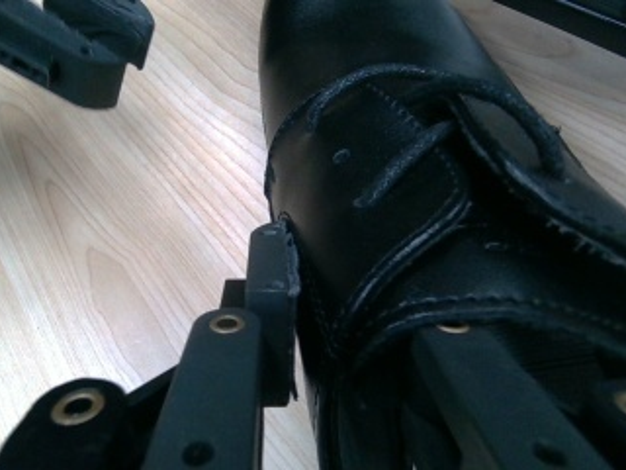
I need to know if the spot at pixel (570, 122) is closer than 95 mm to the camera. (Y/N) N
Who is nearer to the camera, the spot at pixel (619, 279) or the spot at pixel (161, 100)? the spot at pixel (619, 279)
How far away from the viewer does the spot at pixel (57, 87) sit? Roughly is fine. 131 mm
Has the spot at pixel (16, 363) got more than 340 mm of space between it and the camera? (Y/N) N
